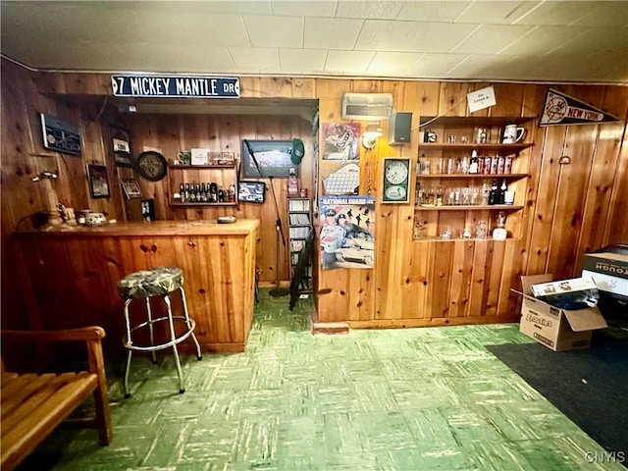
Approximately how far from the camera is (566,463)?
4.25ft

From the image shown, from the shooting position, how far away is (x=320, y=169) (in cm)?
233

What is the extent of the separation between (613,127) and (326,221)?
9.08 ft

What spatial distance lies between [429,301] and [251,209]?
2359 millimetres

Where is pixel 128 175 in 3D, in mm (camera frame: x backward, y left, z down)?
(-3191, 2204, -715)

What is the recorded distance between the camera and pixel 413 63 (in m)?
1.99

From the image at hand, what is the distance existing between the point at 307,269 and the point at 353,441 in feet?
6.76

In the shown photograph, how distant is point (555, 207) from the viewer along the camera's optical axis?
2.55 meters

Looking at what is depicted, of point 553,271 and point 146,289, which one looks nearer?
point 146,289

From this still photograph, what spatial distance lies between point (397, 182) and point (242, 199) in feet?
6.52

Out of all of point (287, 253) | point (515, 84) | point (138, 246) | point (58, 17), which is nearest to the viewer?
point (58, 17)

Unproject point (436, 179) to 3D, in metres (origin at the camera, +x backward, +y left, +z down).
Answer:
(-2.70, -1.22, -0.56)

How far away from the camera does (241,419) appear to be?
1579 millimetres

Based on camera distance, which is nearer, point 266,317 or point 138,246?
point 138,246

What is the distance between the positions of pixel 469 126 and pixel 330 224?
1.71 m

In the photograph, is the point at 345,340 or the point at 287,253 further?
the point at 287,253

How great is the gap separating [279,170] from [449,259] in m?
2.23

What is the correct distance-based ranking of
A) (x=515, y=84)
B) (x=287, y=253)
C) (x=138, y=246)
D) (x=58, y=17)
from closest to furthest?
(x=58, y=17) → (x=138, y=246) → (x=515, y=84) → (x=287, y=253)

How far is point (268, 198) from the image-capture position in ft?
11.6

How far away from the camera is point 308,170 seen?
11.4 feet

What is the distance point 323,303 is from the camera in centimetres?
254

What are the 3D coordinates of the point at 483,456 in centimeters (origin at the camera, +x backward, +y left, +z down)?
(-134, -84, 110)

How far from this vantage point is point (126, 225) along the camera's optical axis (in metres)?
2.24
